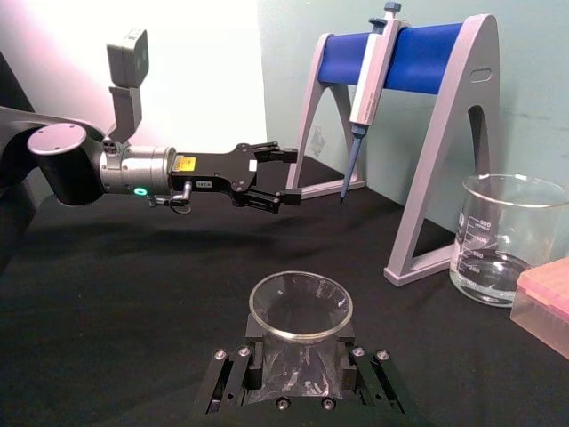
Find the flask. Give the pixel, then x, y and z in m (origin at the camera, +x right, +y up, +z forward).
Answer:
(300,306), at (0.009, -0.044, 0.165)

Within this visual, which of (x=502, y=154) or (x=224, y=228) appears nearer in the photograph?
(x=502, y=154)

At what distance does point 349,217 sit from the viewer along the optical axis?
1.854 ft

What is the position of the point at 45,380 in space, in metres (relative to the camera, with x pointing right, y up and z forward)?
(-0.203, -0.143, 0.298)

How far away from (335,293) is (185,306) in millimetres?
265

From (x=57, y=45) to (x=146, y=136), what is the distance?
0.984 feet

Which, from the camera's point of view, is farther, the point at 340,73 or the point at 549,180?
the point at 340,73

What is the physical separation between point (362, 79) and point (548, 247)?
0.266 metres

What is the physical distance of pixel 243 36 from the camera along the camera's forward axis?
1001 millimetres

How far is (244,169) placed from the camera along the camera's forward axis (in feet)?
1.317

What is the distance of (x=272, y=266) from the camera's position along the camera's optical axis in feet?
1.460

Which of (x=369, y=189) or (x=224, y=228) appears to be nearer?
(x=224, y=228)

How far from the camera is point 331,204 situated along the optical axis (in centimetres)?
61.8

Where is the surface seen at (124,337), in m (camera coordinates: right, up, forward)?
(-0.155, -0.122, 0.341)

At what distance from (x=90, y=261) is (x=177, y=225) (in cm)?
13.6

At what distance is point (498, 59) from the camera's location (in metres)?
0.334

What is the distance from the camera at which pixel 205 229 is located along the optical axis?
0.544m

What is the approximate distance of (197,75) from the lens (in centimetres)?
100.6
